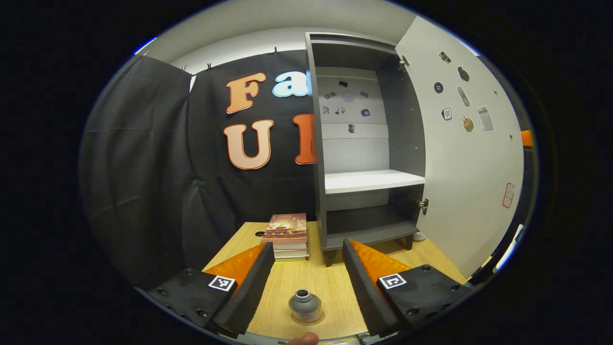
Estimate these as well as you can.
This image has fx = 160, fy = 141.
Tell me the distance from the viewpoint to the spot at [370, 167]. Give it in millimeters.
Roughly 696 millimeters

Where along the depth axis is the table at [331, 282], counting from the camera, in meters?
Roughly 0.384 meters

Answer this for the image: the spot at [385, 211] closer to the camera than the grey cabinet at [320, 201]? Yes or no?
No

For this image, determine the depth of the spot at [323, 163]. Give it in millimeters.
Roughly 386 millimeters

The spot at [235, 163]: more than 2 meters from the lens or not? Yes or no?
No

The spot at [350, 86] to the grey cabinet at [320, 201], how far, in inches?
Roughly 25.3 inches

